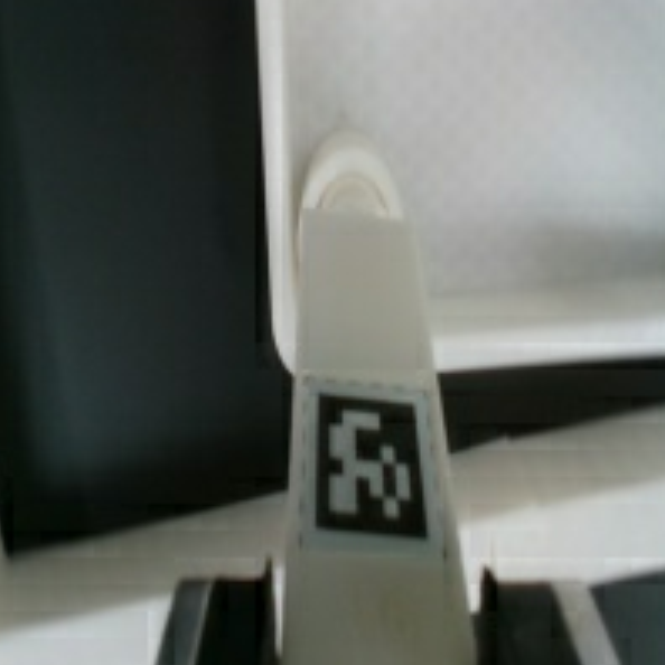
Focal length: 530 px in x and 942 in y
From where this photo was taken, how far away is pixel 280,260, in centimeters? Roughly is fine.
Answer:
That's 18 centimeters.
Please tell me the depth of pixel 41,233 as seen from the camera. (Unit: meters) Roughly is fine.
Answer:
0.19 meters.
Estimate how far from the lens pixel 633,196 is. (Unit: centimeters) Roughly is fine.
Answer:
19 centimeters from the camera.
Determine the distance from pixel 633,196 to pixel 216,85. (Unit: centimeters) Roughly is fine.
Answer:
Straight line: 15 centimeters.
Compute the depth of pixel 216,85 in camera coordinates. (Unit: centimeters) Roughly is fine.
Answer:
It's about 18 centimeters away.
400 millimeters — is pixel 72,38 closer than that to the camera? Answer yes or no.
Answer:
yes
